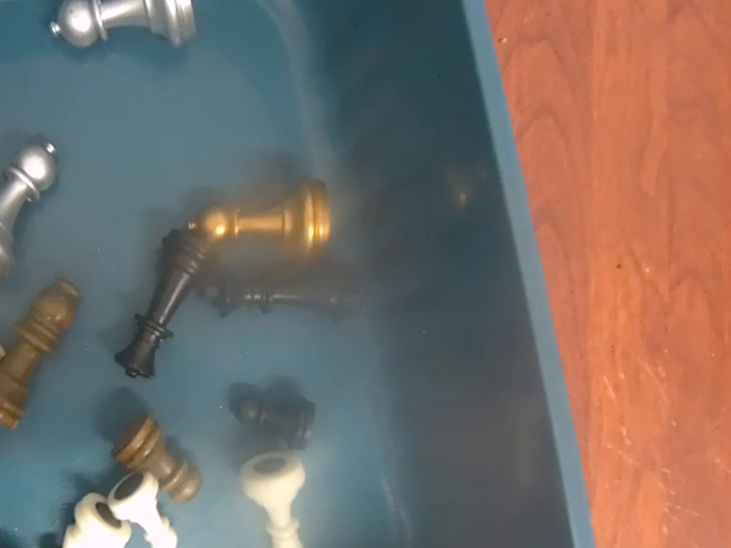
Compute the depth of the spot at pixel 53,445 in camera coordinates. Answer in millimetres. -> Around 151 millimetres
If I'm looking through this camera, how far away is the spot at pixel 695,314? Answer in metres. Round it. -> Around 0.26 metres
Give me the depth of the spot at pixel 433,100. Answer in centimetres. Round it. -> Around 16 centimetres
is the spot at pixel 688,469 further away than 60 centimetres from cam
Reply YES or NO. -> NO
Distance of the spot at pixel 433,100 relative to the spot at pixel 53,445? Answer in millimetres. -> Around 139 millimetres
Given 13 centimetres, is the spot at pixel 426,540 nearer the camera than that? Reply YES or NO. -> NO
